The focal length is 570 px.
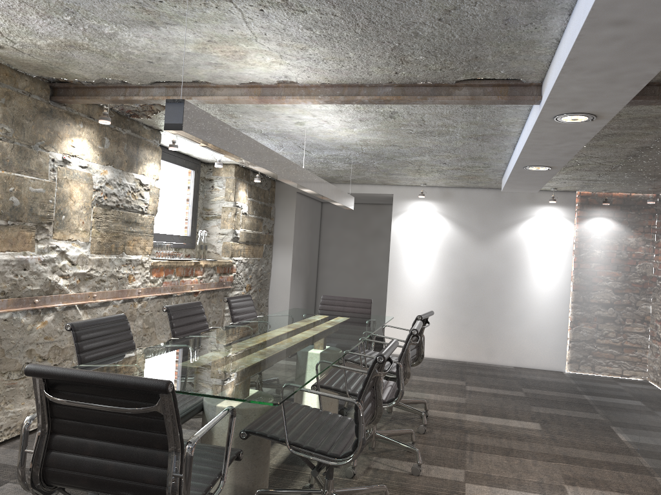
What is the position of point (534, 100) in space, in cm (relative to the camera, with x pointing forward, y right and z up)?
(288, 103, 74)

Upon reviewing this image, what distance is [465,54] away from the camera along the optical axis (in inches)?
100

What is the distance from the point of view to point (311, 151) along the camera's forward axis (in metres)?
5.28

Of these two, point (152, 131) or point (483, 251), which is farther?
point (483, 251)

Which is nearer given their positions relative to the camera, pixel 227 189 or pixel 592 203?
pixel 592 203

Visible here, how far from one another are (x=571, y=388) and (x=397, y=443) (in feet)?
10.8

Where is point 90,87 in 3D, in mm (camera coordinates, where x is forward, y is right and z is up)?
(3498, -1469, 976)

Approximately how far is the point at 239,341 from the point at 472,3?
80.5 inches

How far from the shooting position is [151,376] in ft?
7.20

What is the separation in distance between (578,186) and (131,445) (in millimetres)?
5892

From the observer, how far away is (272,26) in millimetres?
2375

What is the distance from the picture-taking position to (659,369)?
141 inches

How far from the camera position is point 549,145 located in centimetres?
371

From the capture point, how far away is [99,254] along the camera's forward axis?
4069 millimetres

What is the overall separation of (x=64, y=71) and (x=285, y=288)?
4.74 metres

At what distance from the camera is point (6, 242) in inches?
128

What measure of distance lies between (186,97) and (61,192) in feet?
3.54

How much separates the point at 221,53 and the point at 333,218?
20.3 feet

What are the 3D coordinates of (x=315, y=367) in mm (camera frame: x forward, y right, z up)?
(2568, -68, -540)

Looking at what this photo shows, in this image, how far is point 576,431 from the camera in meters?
4.33

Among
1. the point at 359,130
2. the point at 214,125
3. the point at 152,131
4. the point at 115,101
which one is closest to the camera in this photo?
the point at 214,125

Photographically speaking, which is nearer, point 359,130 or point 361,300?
point 359,130

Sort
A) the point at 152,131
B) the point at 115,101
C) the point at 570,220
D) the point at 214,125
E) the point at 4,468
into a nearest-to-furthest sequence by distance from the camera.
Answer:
the point at 214,125 → the point at 4,468 → the point at 115,101 → the point at 152,131 → the point at 570,220
